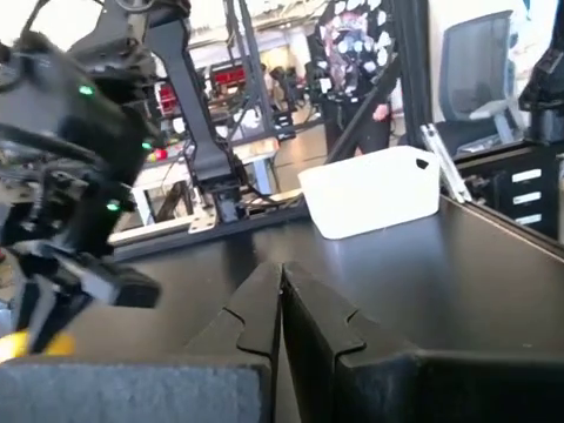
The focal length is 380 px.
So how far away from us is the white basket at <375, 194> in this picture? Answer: 54.5 cm.
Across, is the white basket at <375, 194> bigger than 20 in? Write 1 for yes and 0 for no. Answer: 0
